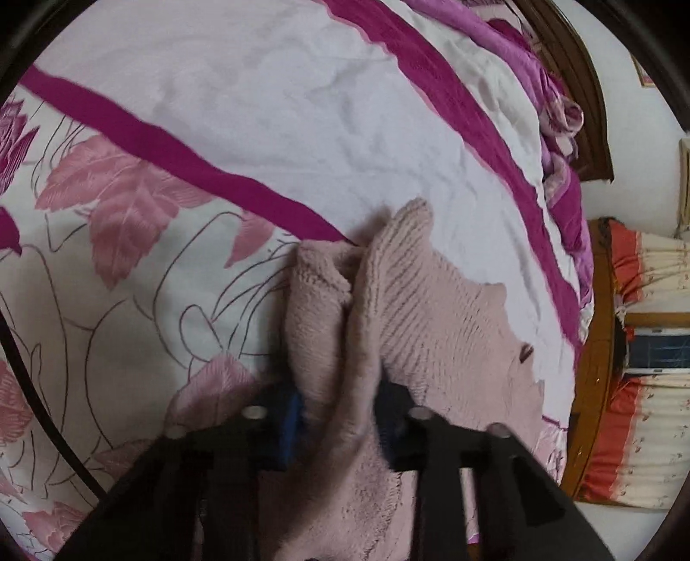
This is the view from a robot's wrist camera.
Prompt: Point to the rose-printed bed cover. If it isn't there, say "none".
Response: column 130, row 268

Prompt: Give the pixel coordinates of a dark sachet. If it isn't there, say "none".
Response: none

Prompt: what is distance of the point at column 540, row 366 to the camera
Give it in metres.
Response: approx. 0.335 m

Prompt: Tell me the distance from the viewpoint to the dusty-pink knitted garment at column 431, row 328. Give it in metres. If it isn't there, say "none".
Response: approx. 0.137 m

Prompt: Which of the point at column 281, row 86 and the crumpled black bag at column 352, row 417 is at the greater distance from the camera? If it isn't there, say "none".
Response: none

